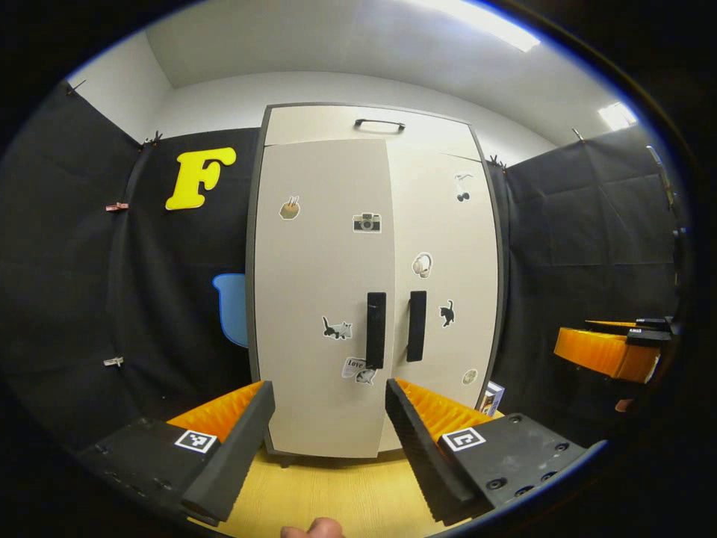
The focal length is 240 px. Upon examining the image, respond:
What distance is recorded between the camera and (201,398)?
690 millimetres

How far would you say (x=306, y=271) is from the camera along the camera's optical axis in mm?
405

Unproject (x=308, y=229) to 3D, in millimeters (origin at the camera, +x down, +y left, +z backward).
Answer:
(-78, 87, -406)

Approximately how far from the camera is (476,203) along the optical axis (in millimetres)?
508

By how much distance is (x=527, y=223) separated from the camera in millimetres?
1003

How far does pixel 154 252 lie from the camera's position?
67.7 cm

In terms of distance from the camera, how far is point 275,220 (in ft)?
1.35

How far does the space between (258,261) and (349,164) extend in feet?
0.87

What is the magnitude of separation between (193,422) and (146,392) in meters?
1.05

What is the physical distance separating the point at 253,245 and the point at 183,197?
672 millimetres

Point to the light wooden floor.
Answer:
(328, 493)

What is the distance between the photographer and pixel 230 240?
79.4cm

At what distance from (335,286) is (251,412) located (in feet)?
1.02

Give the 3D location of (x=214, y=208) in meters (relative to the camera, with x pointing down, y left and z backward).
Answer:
(-0.273, 0.554, -0.784)

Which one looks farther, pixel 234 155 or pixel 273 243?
pixel 234 155

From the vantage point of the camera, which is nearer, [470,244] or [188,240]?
[470,244]

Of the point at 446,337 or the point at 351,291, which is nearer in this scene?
the point at 351,291

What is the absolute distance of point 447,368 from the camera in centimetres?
48.0
